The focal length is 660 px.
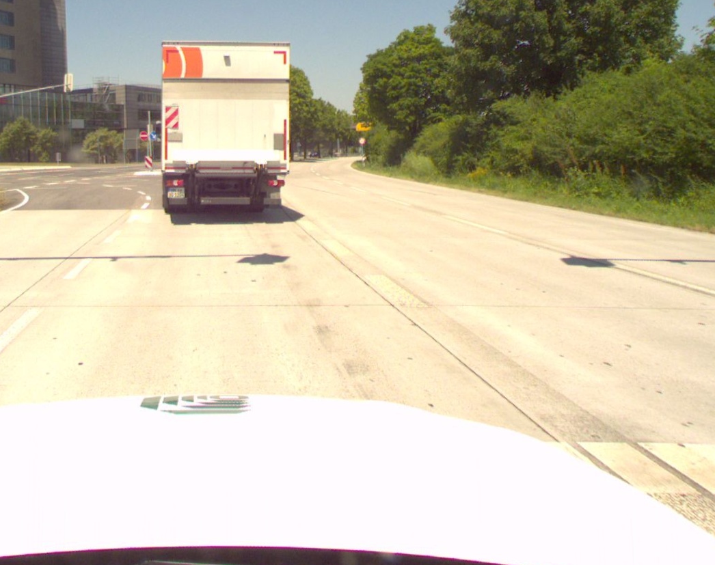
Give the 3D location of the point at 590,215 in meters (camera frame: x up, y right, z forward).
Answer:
(1.65, 5.13, 17.16)

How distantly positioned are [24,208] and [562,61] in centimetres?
2758

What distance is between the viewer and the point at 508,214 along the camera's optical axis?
55.9 feet

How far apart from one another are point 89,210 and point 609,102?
56.8ft

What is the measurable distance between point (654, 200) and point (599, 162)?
3.16 meters

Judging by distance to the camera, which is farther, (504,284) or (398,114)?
(398,114)

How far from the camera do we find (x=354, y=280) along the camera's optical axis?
7951mm

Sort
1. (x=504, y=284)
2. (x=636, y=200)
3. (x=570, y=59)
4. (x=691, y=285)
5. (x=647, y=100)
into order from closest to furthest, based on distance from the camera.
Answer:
(x=504, y=284) < (x=691, y=285) < (x=636, y=200) < (x=647, y=100) < (x=570, y=59)

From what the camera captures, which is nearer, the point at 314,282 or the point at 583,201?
the point at 314,282

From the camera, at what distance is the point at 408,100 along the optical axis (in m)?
52.6

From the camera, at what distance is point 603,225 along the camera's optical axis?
1508 cm

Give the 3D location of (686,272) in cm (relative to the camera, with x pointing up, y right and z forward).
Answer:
(24, 389, 969)

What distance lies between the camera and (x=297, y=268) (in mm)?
8584

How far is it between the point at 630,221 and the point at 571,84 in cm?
1841

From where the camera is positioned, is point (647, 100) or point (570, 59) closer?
point (647, 100)

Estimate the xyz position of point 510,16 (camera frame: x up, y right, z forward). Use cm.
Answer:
(1202, 685, 3146)

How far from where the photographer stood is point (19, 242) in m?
9.99

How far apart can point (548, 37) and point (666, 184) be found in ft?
44.1

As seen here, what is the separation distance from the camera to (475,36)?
33077 mm

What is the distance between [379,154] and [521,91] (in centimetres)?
3888

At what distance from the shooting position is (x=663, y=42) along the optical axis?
107ft

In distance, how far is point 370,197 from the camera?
21412 mm

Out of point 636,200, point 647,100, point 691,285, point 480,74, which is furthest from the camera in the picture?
point 480,74
